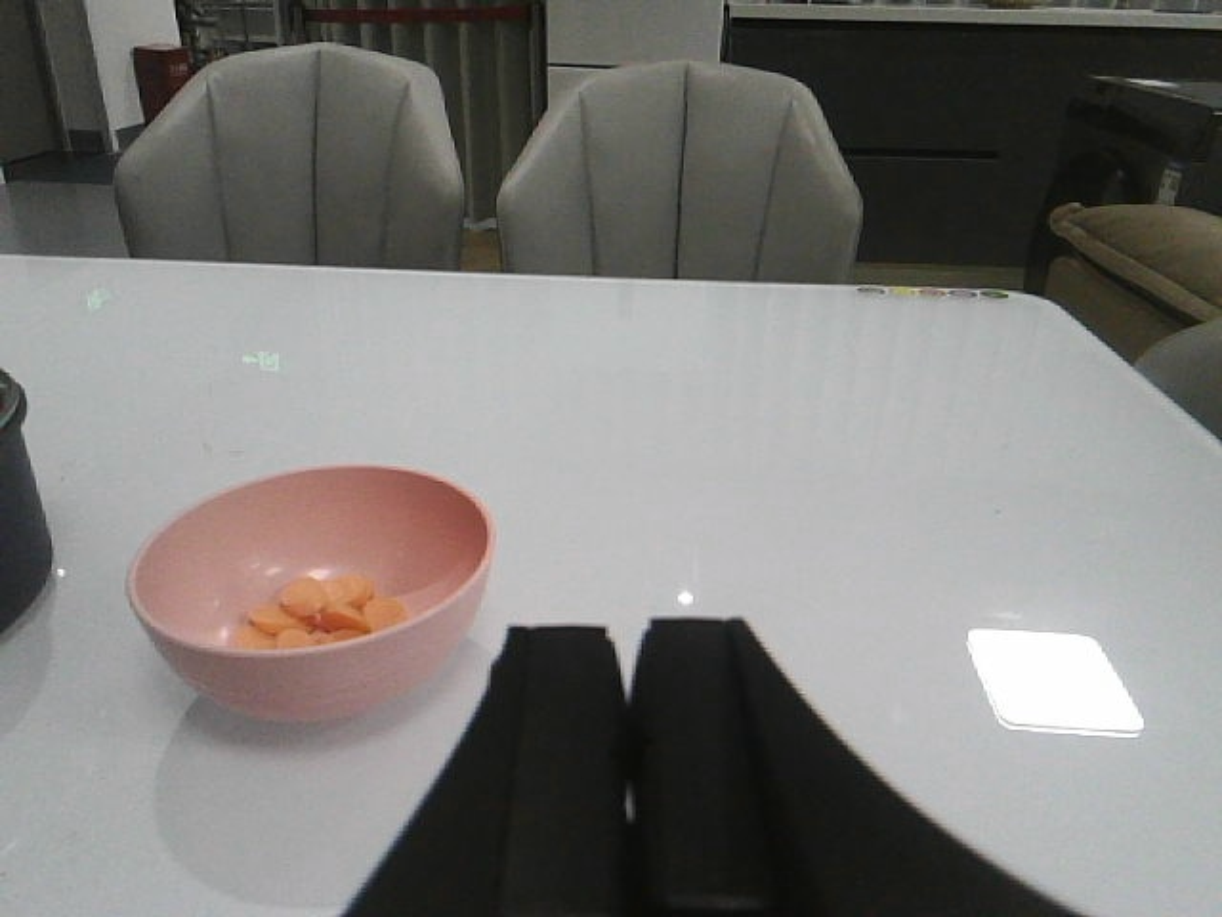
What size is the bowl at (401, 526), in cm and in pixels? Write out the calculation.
Actual size ~ 12.1 cm
Edges: (128, 593), (482, 593)
Size in the image = 482 - 128 = 354 px
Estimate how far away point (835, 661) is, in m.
0.40
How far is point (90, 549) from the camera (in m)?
0.46
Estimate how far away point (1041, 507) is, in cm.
52.3
